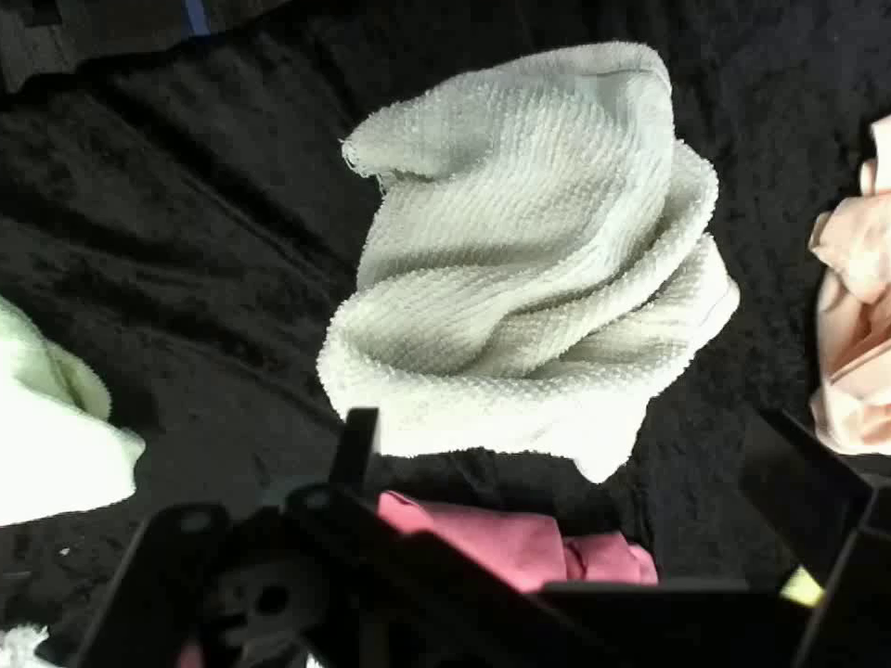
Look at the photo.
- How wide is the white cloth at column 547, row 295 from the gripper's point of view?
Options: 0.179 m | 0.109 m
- 0.179 m
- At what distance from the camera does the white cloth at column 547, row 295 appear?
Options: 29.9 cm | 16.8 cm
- 29.9 cm
